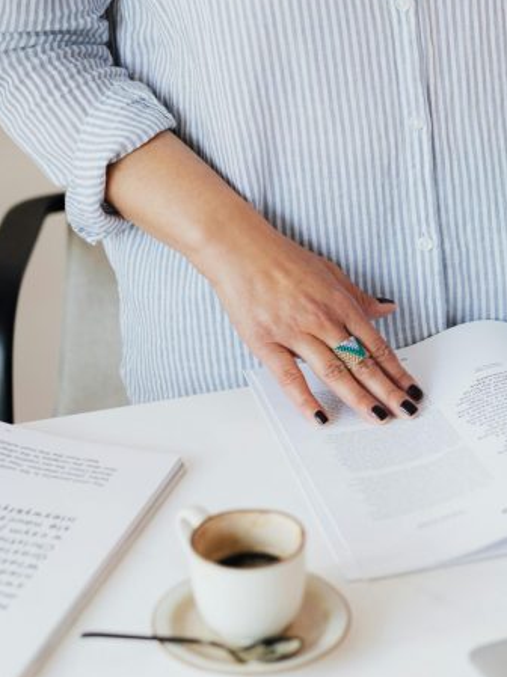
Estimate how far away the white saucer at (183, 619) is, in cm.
85.3
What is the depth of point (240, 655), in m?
0.828
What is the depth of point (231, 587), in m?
0.816
